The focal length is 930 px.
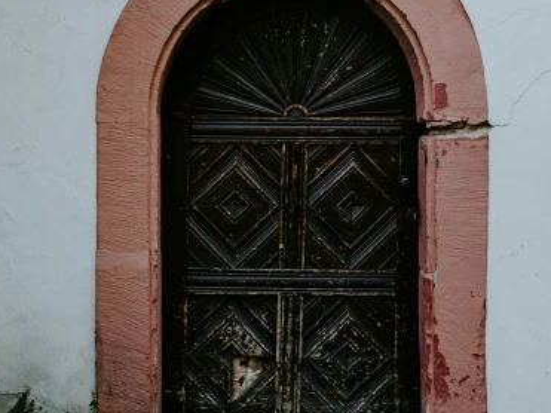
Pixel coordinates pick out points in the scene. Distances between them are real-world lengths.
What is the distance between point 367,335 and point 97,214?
148 cm

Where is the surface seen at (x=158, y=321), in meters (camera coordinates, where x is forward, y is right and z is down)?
(4.56, -0.57, 0.56)

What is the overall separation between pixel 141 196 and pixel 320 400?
138 cm

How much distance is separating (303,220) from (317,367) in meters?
0.76

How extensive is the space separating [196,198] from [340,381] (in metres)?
1.19

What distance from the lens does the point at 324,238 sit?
471 cm

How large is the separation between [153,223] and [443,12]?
5.60ft

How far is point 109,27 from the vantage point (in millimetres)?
4439

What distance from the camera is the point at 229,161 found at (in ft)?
15.4

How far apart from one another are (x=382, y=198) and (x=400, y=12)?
0.93 m

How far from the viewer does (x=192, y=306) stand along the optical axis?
4.74 meters

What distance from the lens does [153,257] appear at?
14.7ft

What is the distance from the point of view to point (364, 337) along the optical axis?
4.72 metres

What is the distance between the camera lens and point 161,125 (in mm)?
4648

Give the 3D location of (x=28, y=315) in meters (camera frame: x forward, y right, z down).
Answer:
(4.51, -1.18, 0.53)

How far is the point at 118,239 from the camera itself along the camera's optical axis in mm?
4455

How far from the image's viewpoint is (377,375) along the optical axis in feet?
15.5

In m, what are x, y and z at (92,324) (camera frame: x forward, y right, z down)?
(4.49, -0.88, 0.57)
